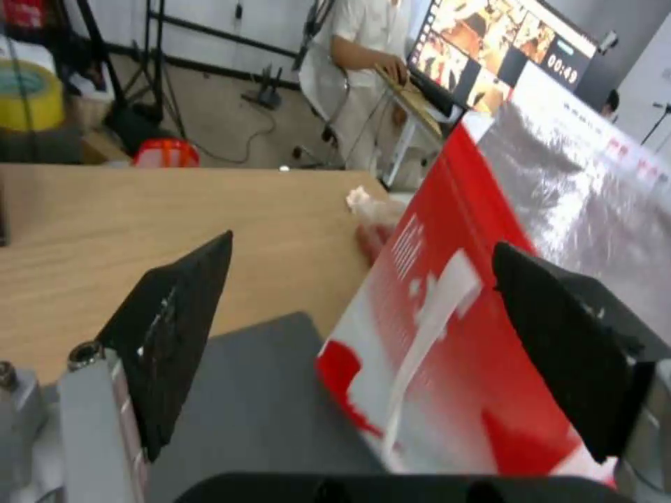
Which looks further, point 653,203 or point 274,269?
point 274,269

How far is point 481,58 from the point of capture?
129.0 cm

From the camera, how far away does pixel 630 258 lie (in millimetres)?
398

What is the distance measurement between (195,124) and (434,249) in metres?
2.386

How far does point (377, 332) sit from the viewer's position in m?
0.346

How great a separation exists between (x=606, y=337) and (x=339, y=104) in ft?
6.266

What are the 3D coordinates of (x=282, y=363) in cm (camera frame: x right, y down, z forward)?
(-7.0, 10.8, 45.2)

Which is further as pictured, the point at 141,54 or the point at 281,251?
the point at 141,54

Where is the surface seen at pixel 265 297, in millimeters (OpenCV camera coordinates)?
(-106, 48, 513)

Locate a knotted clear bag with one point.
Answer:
[371,216]

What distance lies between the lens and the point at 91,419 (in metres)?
0.064

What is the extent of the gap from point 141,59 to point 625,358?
295.9 cm

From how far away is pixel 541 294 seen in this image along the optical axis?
0.104 m

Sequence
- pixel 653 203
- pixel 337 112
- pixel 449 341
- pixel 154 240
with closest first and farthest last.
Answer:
pixel 449 341 < pixel 653 203 < pixel 154 240 < pixel 337 112

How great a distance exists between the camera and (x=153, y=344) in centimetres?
8.1

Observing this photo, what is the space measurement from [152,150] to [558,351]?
1545 millimetres

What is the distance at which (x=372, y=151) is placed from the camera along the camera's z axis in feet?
5.911

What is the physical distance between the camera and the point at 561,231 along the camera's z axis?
1.420 feet
